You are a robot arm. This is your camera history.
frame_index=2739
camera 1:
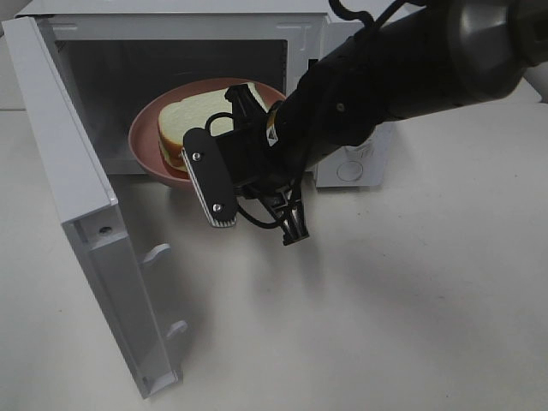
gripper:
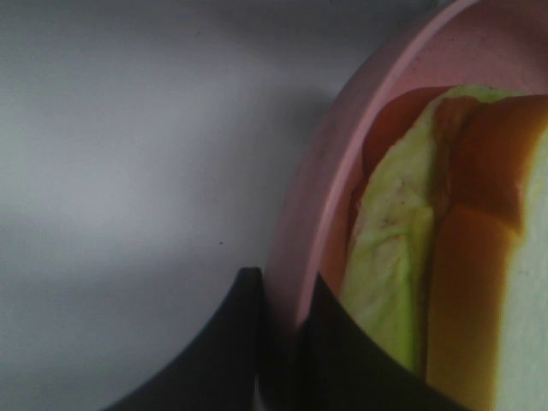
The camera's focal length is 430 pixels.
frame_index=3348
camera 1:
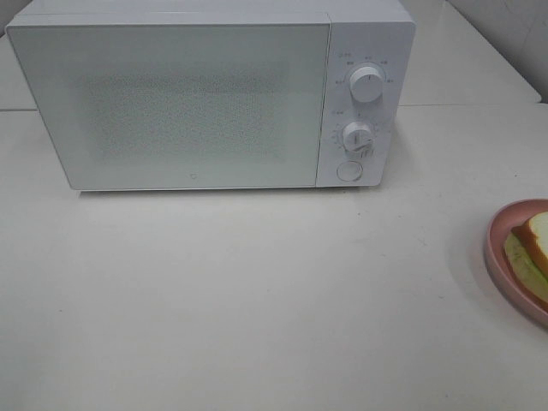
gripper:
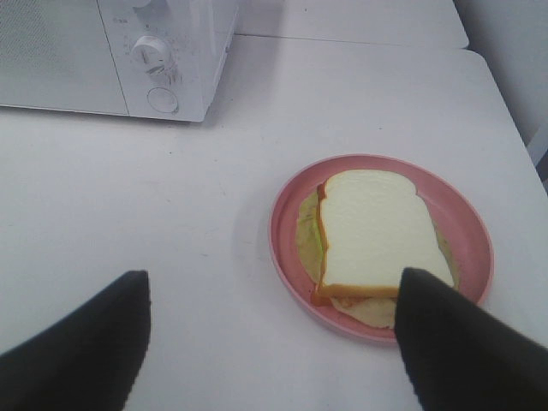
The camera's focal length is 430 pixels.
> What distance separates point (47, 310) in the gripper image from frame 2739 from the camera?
18.6 centimeters
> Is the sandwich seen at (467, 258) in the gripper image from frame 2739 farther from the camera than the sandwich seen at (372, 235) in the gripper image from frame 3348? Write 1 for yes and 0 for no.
0
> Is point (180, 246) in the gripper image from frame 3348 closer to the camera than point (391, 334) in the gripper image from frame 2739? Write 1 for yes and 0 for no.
0
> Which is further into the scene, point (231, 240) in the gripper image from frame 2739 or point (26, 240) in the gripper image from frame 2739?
Point (231, 240) in the gripper image from frame 2739
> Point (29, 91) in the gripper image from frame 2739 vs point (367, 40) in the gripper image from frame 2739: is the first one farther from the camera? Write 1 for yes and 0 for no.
0
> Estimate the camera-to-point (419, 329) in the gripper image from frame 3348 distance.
10.6 centimeters
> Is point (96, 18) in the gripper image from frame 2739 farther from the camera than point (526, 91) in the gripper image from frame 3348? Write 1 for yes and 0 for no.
0
